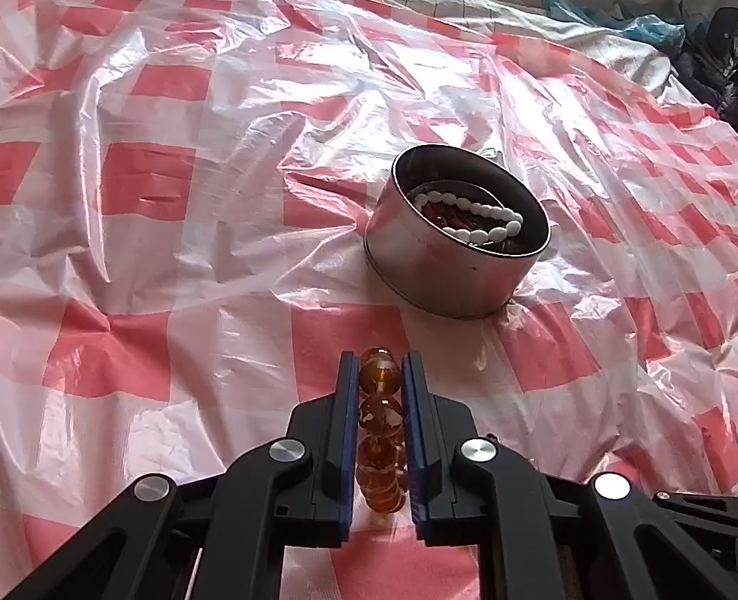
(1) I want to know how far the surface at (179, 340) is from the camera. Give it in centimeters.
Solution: 17.9
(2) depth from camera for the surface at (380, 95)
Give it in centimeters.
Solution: 36.4
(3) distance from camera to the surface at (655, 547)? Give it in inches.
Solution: 2.1
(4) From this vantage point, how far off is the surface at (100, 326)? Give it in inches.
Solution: 6.9
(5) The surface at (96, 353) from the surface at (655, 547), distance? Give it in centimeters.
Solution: 19.8
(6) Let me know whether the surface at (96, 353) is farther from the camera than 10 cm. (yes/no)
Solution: yes
